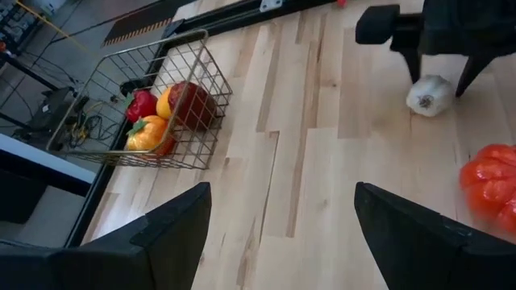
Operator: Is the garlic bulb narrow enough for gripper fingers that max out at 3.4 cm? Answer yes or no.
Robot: No
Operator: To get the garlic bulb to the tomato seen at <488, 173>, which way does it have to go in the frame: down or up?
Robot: Down
